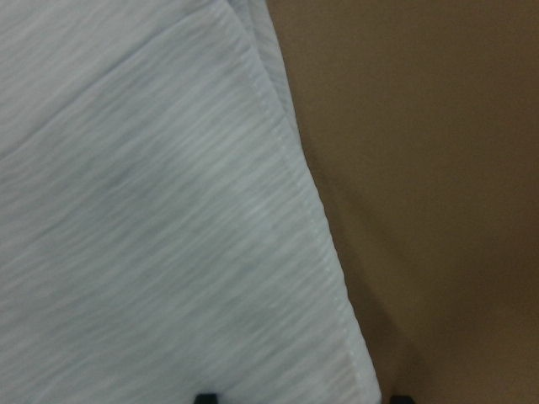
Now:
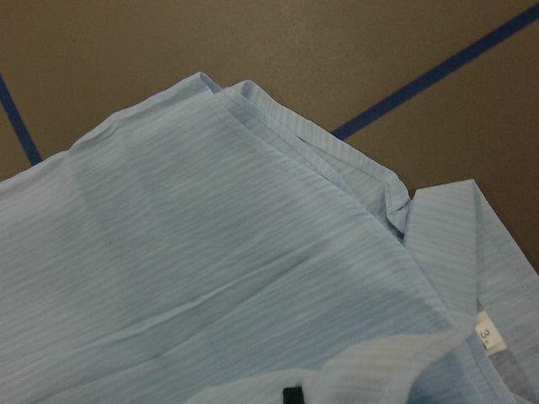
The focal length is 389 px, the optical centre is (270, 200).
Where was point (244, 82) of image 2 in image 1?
out of view
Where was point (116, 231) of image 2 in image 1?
out of view
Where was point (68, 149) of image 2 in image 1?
out of view
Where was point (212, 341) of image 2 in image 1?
out of view
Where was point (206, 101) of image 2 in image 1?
out of view
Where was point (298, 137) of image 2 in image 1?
out of view
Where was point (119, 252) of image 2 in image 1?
out of view
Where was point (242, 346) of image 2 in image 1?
out of view
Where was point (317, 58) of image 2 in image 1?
out of view
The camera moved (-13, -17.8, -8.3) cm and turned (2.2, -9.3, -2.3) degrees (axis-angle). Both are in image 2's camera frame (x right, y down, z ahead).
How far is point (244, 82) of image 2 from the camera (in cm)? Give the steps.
In image 1: out of view, so can't triangulate
Depth by eye ≈ 29.0 cm
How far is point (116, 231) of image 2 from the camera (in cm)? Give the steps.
In image 1: out of view, so can't triangulate
Depth by eye ≈ 28.5 cm
